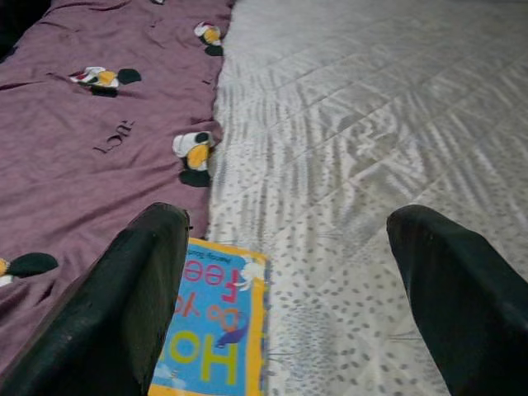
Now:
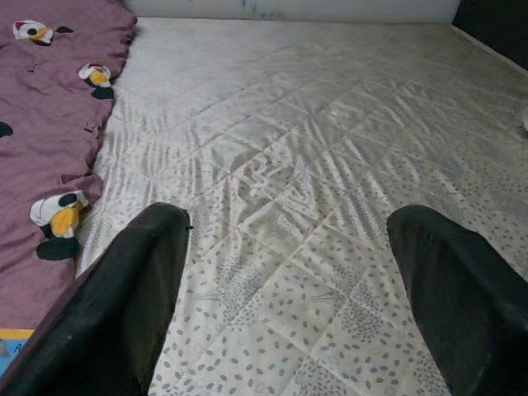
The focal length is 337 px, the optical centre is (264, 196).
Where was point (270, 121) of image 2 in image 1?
[372, 89]
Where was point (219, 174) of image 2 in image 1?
[328, 132]
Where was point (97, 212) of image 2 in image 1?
[220, 153]
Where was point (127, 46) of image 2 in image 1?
[230, 10]
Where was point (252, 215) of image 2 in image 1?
[362, 172]
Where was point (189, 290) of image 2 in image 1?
[309, 228]
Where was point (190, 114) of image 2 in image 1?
[295, 76]
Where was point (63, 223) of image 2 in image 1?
[197, 157]
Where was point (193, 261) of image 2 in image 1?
[311, 204]
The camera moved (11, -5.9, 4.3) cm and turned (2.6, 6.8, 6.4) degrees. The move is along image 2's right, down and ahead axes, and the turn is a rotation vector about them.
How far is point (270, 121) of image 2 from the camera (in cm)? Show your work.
In image 1: (372, 89)
Lens distortion: small
Corrected for the turn = (372, 89) rotated by (-2.6, -6.8, -6.4) degrees = (317, 100)
Disparity in x = 317 - 270 = 47 px
Pixels from centre = 317 - 264 = 53 px
Depth = (focal length * move right - pixels from centre * move ahead) / disparity = (337 * 11 - 53 * 4.3) / 47 = (3707 - 227.9) / 47 = 3479.1 / 47 = 74.0 cm
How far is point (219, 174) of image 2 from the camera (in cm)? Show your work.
In image 1: (328, 132)
Lens distortion: small
Corrected for the turn = (328, 132) rotated by (-2.6, -6.8, -6.4) degrees = (281, 144)
Disparity in x = 281 - 219 = 62 px
Pixels from centre = 281 - 264 = 17 px
Depth = (focal length * move right - pixels from centre * move ahead) / disparity = (337 * 11 - 17 * 4.3) / 62 = (3707 - 73.1) / 62 = 3633.9 / 62 = 58.6 cm
